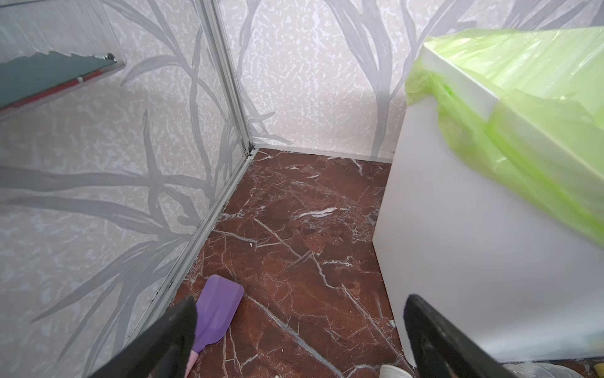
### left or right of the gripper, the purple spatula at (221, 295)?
left

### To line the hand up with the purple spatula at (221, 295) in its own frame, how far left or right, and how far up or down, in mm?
left: 128 mm and down: 217 mm

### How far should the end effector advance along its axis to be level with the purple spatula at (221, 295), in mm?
178 mm

